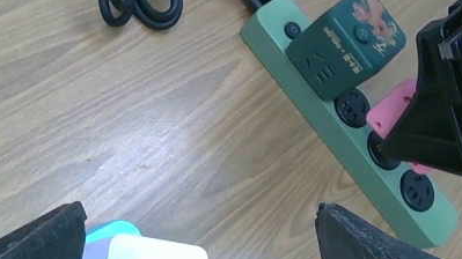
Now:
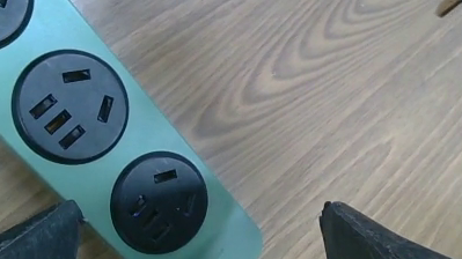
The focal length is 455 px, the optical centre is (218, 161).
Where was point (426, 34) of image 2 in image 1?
hidden
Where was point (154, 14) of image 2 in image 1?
[288, 148]
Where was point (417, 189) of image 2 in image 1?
[453, 238]
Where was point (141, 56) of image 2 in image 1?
[285, 169]
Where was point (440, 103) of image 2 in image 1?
[455, 183]
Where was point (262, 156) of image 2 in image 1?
hidden
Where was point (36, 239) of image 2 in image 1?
on the gripper
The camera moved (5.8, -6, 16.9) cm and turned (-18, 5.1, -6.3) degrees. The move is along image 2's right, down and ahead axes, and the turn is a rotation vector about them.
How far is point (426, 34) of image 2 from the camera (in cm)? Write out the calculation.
In image 1: hidden, so can't triangulate
Depth by eye: about 27.3 cm
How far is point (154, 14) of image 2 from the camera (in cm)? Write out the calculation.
In image 1: (288, 148)
Lens distortion: small
Corrected for the turn = (288, 148) rotated by (18, -5.1, 6.3) degrees = (259, 6)
Shift in x = 259 - 154 = 105 px
Pixels from centre = 259 - 218 = 41 px
Depth = (focal length * move right - pixels from centre * move ahead) / shift = (455 * 5.8 - 41 * 16.9) / 105 = (2639 - 692.9) / 105 = 1946.1 / 105 = 18.5 cm
